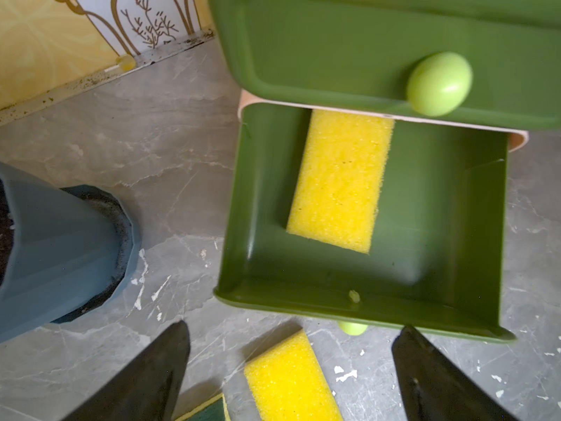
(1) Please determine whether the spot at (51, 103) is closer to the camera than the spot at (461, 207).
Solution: No.
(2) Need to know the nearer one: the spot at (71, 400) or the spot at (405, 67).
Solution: The spot at (405, 67).
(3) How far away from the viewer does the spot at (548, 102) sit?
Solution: Approx. 11.2 cm.
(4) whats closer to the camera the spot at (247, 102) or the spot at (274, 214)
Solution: The spot at (247, 102).
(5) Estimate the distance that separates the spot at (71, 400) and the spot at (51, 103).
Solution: Approx. 32.8 cm.
